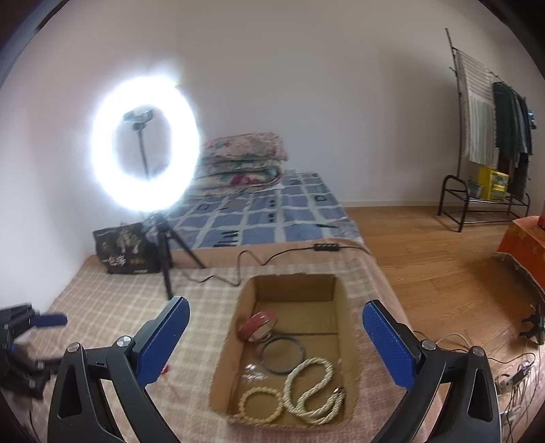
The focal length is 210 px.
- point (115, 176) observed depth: 35.4 centimeters
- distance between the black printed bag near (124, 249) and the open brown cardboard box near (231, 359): 45.9 centimeters
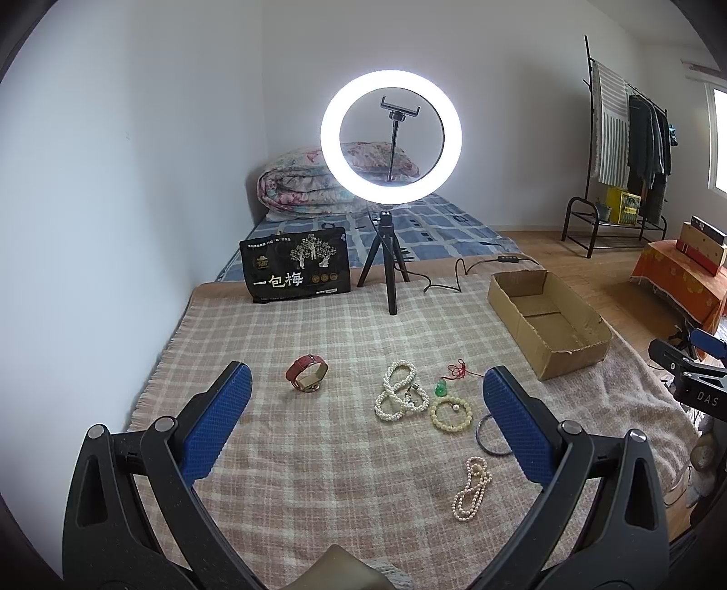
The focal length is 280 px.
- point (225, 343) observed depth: 48.8 centimeters
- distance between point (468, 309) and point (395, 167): 82.6 centimeters
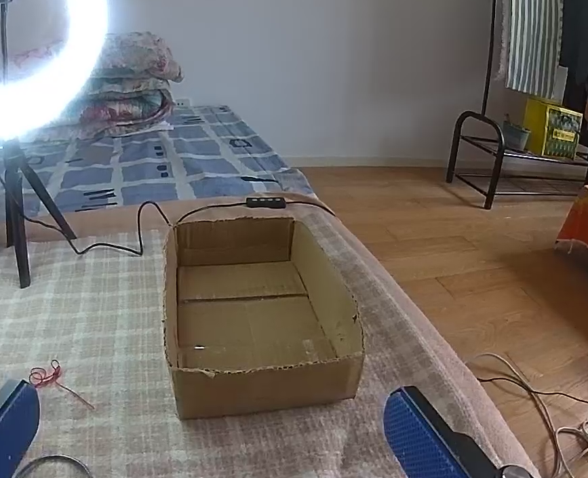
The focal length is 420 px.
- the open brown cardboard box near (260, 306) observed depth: 47.7 centimeters
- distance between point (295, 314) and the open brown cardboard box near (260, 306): 4.3 centimeters
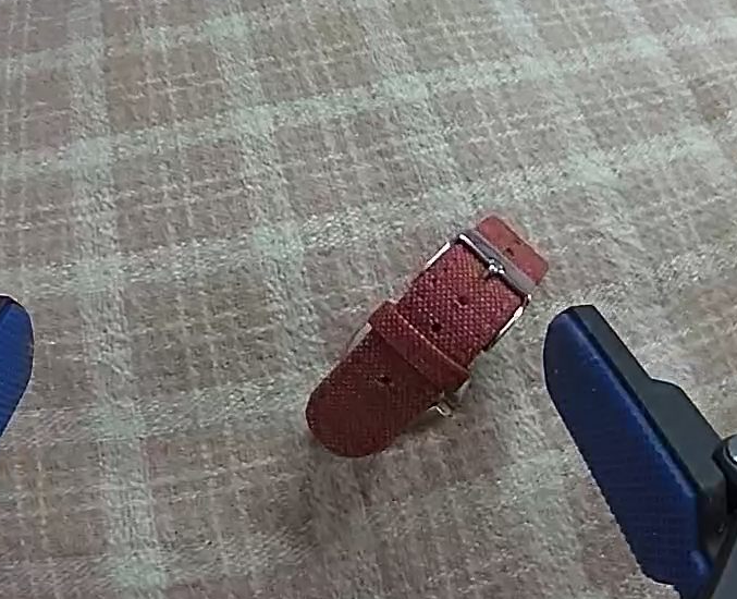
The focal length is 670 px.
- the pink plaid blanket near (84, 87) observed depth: 19.2 centimeters
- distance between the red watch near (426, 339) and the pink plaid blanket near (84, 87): 14.2 centimeters
